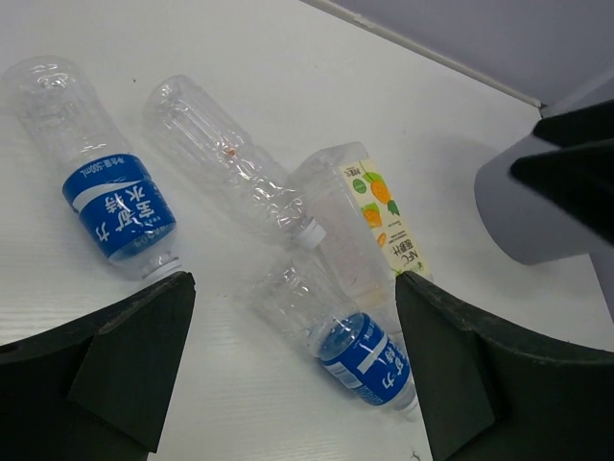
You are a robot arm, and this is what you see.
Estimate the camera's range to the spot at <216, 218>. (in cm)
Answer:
37.3
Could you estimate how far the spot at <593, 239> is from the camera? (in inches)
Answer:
19.6
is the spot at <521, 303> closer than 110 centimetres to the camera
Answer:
yes
